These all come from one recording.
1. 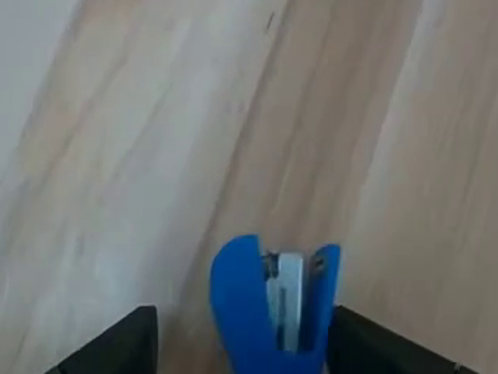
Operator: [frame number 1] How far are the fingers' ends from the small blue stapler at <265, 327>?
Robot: 1.1 centimetres.
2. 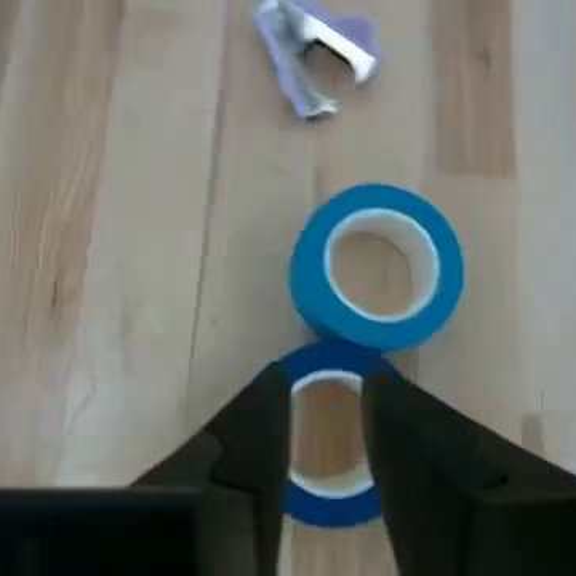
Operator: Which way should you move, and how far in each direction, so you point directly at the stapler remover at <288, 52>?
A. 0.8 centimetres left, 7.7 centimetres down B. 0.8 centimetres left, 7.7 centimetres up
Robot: B
